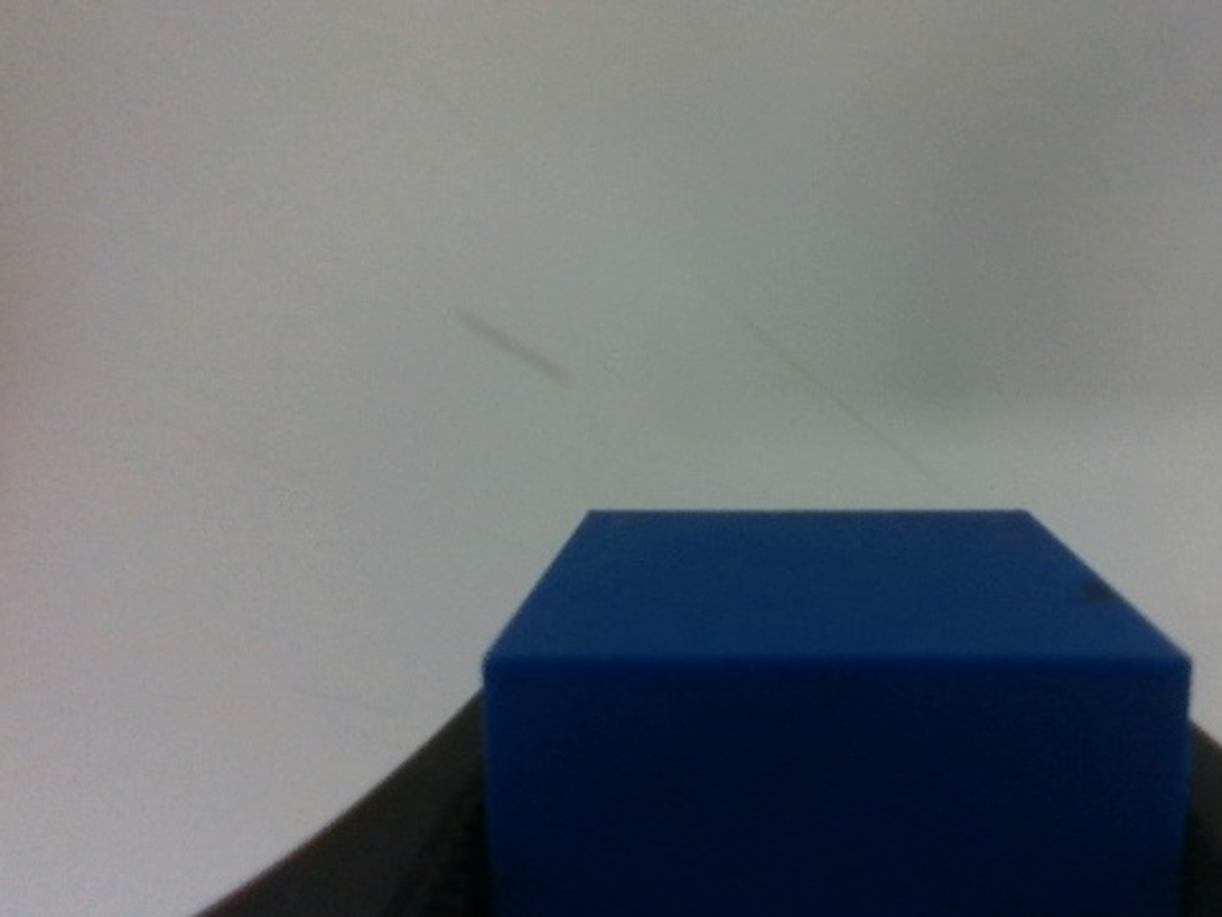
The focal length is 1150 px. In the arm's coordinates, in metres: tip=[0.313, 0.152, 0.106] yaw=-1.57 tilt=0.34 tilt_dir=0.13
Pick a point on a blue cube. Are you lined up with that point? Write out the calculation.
Blue cube: at (838, 709)
Spot straight below the gripper: (810, 763)
Error right in the image ≈ 0.002 m
Error up in the image ≈ 0.010 m
Image right, in the arm's axes = (cos(yaw), sin(yaw)) = (cos(-1.57), sin(-1.57)) = (0.001, -1.000)
Image up, in the arm's axes = (-sin(yaw), cos(yaw)) = (1.000, 0.001)
Move = error right × image right + error up × image up = 0.002 × (0.001, -1.000) + 0.010 × (1.000, 0.001) = (0.010, -0.002) m
New position = tip + move = (0.313, 0.152) + (0.010, -0.002) = (0.323, 0.150) m
Length of the move = √(0.010² + (-0.002)²) = 0.010 m
Lined up (within 0.02 m)? 0.010 < 0.02, so yes
